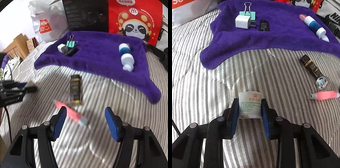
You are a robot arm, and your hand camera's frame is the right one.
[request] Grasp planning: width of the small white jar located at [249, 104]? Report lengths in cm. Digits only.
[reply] 2.5
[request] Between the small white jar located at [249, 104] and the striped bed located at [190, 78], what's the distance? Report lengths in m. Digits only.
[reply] 0.114
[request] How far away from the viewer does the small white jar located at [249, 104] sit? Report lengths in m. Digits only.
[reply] 0.100
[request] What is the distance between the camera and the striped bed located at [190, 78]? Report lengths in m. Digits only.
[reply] 0.139
